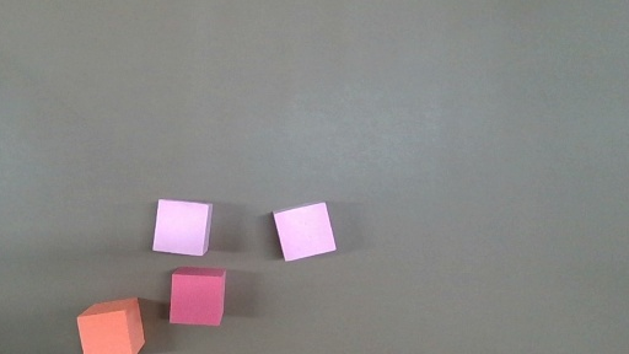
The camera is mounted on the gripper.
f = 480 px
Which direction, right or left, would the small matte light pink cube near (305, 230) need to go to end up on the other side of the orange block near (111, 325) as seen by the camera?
left

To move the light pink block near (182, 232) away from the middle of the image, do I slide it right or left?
left

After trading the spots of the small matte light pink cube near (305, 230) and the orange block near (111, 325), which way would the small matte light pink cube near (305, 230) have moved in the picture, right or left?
left

